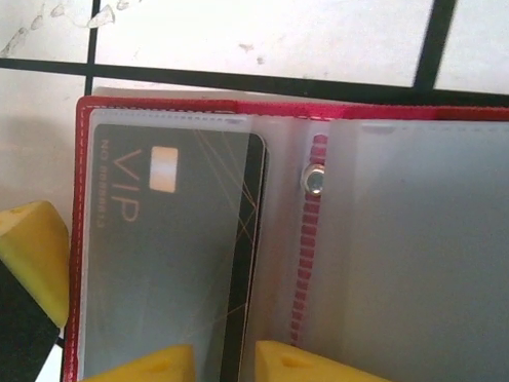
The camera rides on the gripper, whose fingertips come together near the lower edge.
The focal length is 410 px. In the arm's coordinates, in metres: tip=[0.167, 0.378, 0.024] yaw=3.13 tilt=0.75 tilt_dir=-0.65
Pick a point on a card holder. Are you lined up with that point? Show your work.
Card holder: at (318, 108)
Going straight down, the gripper lands at: (236, 357)
Offset right in the picture: about 0.021 m
Offset up in the picture: about 0.056 m
Picture right, in the arm's axes = (cos(yaw), sin(yaw)) = (cos(3.13), sin(3.13)) = (-1.000, 0.012)
Picture up, in the arm's axes = (-sin(yaw), cos(yaw)) = (-0.012, -1.000)
Move = offset right * picture right + offset up * picture up = 0.021 * (-1.000, 0.012) + 0.056 * (-0.012, -1.000) = (-0.022, -0.056) m
Target = tip + move = (0.167, 0.378) + (-0.022, -0.056) = (0.145, 0.322) m
Length of the move = sqrt((-0.022)^2 + (-0.056)^2) = 0.060 m
Lined up (within 0.02 m)? 0.060 >= 0.02, so no
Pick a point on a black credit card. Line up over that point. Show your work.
Black credit card: at (169, 272)
Going straight down, the gripper lands at: (236, 357)
Offset right in the picture: about -0.018 m
Offset up in the picture: about 0.020 m
Picture right, in the arm's axes = (cos(yaw), sin(yaw)) = (cos(3.13), sin(3.13)) = (-1.000, 0.012)
Picture up, in the arm's axes = (-sin(yaw), cos(yaw)) = (-0.012, -1.000)
Move = offset right * picture right + offset up * picture up = -0.018 * (-1.000, 0.012) + 0.020 * (-0.012, -1.000) = (0.018, -0.020) m
Target = tip + move = (0.167, 0.378) + (0.018, -0.020) = (0.185, 0.358) m
Length of the move = sqrt(0.018^2 + (-0.020)^2) = 0.027 m
Lined up before the move (within 0.02 m)? 0.027 >= 0.02, so no
